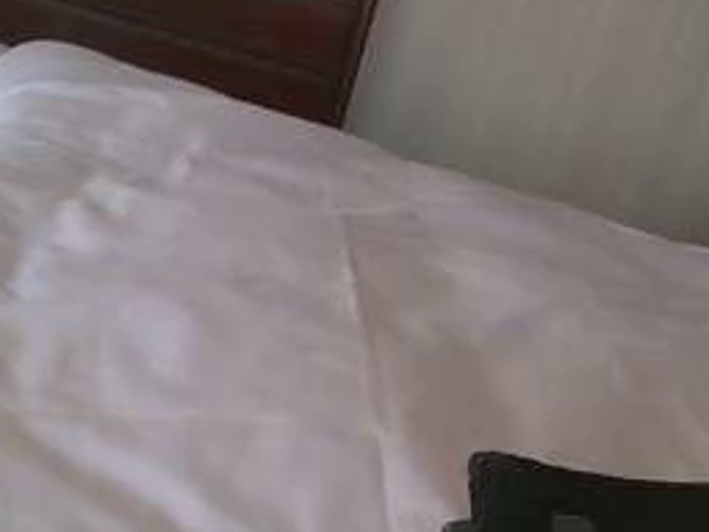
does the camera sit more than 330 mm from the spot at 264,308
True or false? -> true
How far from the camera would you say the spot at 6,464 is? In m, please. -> I'd say 0.479 m.
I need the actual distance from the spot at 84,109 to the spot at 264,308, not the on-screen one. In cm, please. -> About 45.5 cm.
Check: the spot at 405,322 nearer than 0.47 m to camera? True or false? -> false
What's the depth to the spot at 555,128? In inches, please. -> About 133.5 in from the camera.
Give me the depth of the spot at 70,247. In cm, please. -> 74.0 cm.
